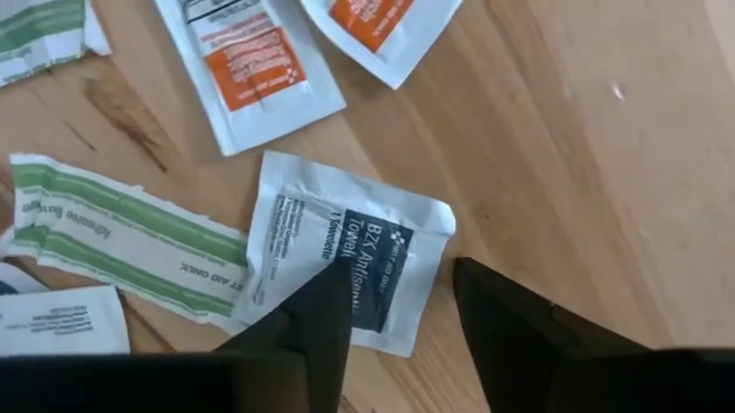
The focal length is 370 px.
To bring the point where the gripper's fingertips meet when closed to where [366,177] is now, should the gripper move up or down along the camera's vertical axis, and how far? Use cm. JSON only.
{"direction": "up", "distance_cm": 2.5}

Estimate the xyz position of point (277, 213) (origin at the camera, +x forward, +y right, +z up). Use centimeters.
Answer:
(9.1, -2.4, -0.2)

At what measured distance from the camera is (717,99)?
0.082 m

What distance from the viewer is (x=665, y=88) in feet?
0.268

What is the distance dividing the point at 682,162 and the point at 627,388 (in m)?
0.068

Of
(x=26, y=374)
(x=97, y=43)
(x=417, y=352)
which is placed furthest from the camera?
(x=417, y=352)

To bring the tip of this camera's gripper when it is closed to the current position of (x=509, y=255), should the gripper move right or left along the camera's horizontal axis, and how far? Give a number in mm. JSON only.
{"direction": "right", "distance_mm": 23}

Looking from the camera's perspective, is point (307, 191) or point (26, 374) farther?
point (307, 191)

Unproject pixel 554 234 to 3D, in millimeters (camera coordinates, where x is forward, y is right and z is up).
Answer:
(92, 44, -7)

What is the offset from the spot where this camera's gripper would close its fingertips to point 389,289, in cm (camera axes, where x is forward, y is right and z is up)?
(-1.2, -0.7, -0.3)

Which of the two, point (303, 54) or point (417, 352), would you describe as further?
point (417, 352)

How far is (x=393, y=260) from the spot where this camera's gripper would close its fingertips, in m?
0.016

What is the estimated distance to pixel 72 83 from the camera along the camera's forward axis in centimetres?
8.1

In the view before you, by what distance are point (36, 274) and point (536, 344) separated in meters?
0.119

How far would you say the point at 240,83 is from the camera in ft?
0.269

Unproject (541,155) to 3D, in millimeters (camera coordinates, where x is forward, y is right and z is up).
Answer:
(87, 39, 12)

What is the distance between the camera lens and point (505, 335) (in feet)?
0.242

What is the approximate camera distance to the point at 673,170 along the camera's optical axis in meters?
0.087

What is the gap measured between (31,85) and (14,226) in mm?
35

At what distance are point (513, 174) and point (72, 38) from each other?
10.2 centimetres

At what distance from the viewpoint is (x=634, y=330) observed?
0.096m

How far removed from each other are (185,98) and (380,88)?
44 mm

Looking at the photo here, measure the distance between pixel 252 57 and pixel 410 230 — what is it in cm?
5.4

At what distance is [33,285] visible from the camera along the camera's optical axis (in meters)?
0.095

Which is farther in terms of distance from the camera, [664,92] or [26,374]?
[664,92]

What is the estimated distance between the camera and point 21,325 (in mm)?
98

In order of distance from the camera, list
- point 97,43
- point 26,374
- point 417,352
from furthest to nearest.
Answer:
point 417,352
point 97,43
point 26,374
